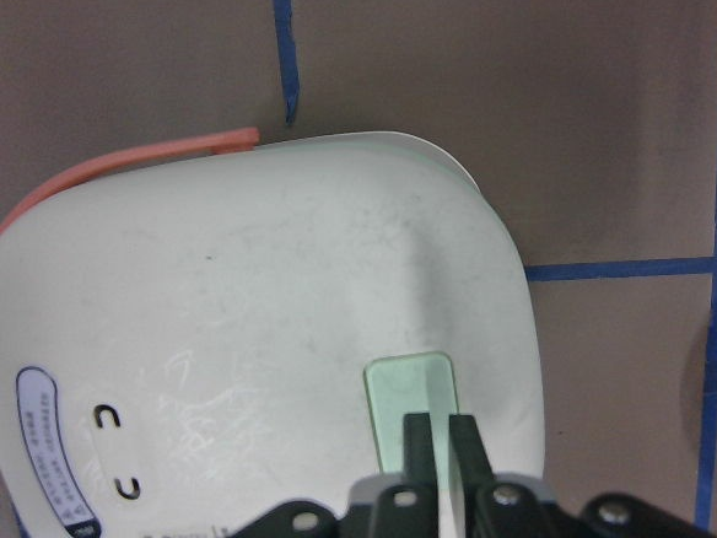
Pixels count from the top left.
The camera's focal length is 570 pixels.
Operator: Give me the fingertip distance to the button at [411, 391].
Robot: Around 1.8cm, I'd say.
